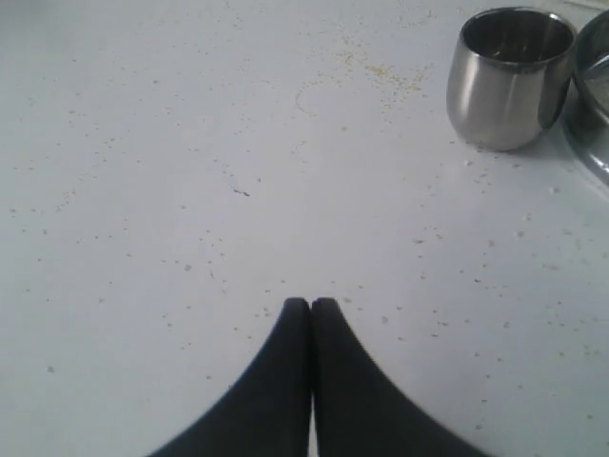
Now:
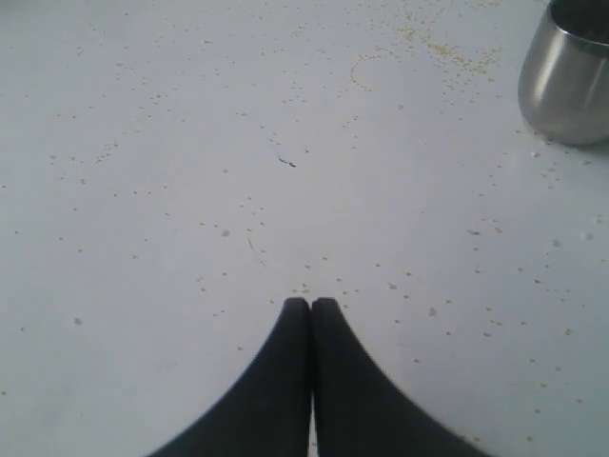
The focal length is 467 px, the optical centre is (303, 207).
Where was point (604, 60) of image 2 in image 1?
[516, 75]
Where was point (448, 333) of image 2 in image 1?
[400, 339]
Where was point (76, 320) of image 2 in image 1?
[49, 368]
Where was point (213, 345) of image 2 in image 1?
[182, 377]
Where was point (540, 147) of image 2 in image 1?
[473, 155]
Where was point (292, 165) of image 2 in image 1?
[246, 194]
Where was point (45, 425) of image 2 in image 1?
out of view
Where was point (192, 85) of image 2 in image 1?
[145, 125]
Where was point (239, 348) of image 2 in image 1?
[207, 378]
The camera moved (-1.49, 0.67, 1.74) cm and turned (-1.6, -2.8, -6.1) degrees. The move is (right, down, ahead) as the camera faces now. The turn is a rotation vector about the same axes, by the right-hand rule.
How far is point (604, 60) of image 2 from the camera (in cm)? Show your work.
Match in image 1: (516, 75)
Lens distortion: small
Without the rotation = (516, 75) rotated by (1.6, 2.8, 6.1) degrees = (560, 83)
Disparity in x = 560 - 604 = -44 px
Pixels from centre = 560 - 303 = 257 px
Depth = (focal length * move right - pixels from centre * move ahead) / disparity = (467 * (-1.49) - 257 * 1.74) / (-44) = (-695.83 - 447.18) / (-44) = -1143.01 / (-44) = 26.0 cm
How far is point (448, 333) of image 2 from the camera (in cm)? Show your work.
Match in image 1: (400, 339)
Lens distortion: small
Without the rotation = (400, 339) rotated by (1.6, 2.8, 6.1) degrees = (409, 337)
Disparity in x = 409 - 448 = -39 px
Pixels from centre = 409 - 303 = 106 px
Depth = (focal length * move right - pixels from centre * move ahead) / disparity = (467 * (-1.49) - 106 * 1.74) / (-39) = (-695.83 - 184.44) / (-39) = -880.27 / (-39) = 22.6 cm
